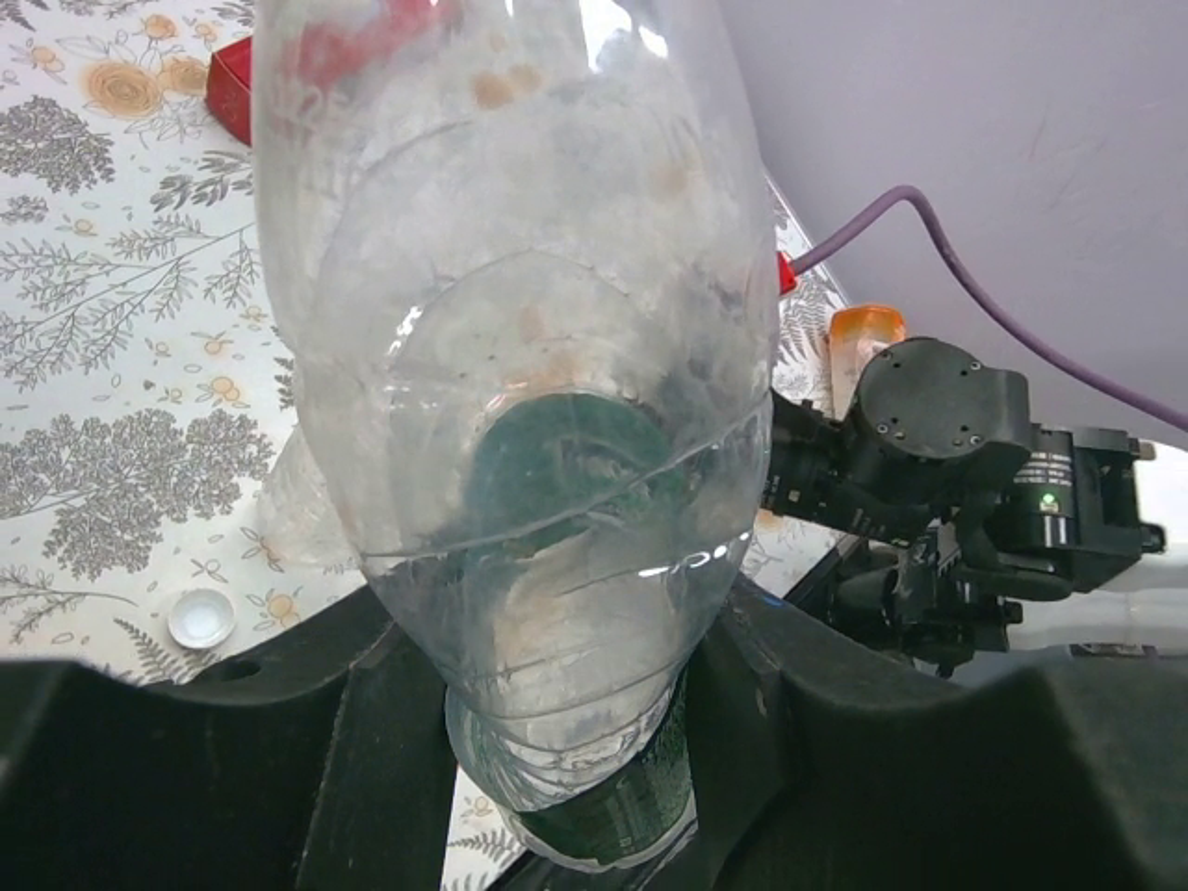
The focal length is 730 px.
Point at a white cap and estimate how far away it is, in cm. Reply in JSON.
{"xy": [205, 613], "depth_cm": 37.9}
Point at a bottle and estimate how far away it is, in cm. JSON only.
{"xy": [516, 232], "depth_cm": 7.8}
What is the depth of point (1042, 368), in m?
0.672
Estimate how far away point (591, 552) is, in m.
0.081
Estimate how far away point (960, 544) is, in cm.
35.1
